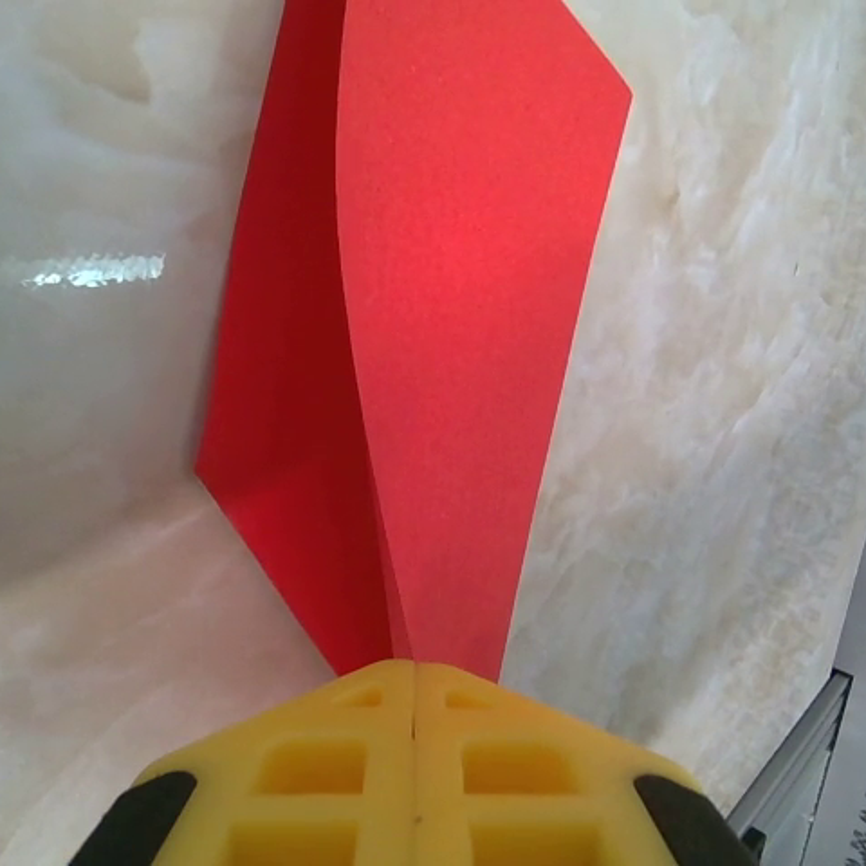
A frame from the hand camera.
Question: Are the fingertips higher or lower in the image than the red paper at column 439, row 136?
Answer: Lower.

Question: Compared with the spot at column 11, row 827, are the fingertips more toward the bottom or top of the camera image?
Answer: Top.

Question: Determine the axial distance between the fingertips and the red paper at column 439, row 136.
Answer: About 6.0 centimeters.

